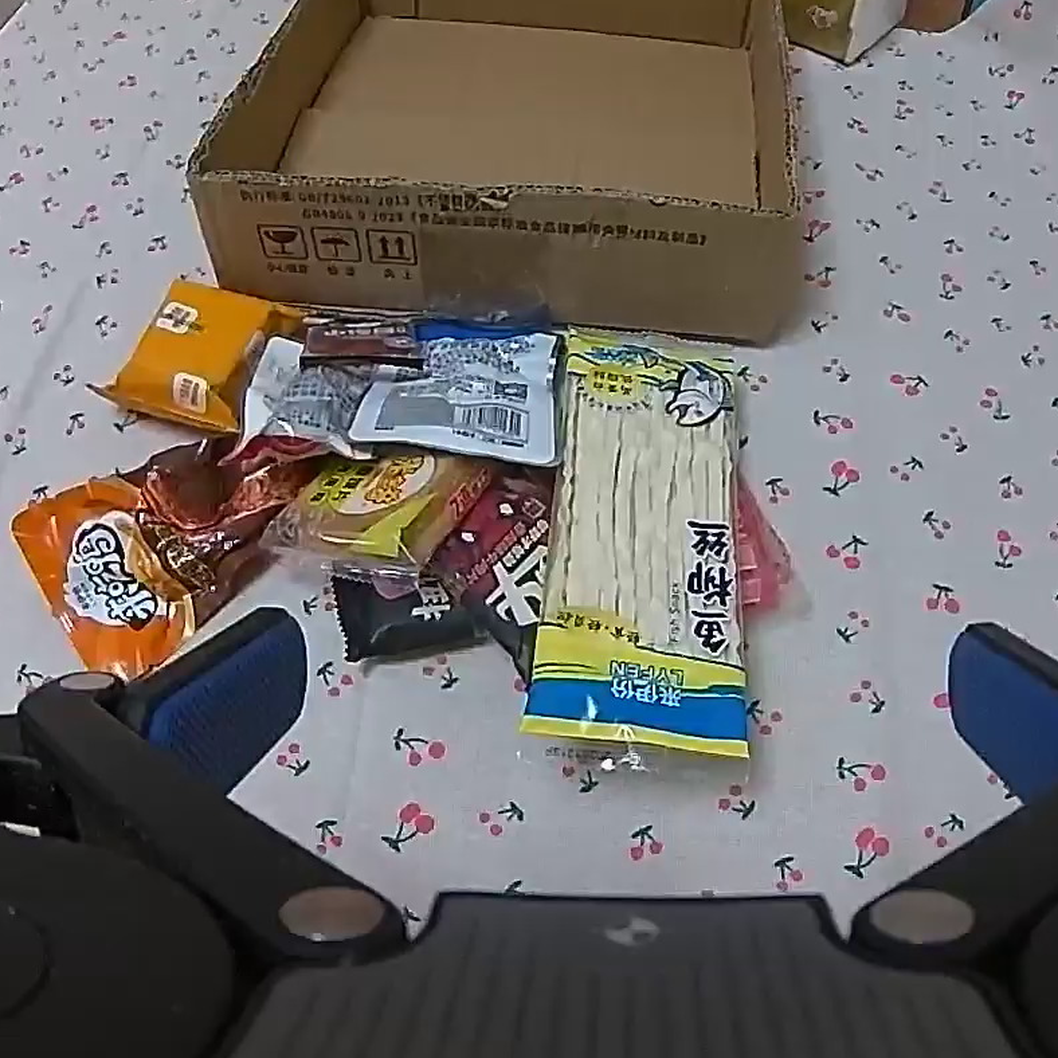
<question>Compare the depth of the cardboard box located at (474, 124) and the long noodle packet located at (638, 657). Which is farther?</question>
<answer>The cardboard box, by depth.</answer>
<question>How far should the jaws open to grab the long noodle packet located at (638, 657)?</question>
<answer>Something like 6 centimetres.</answer>
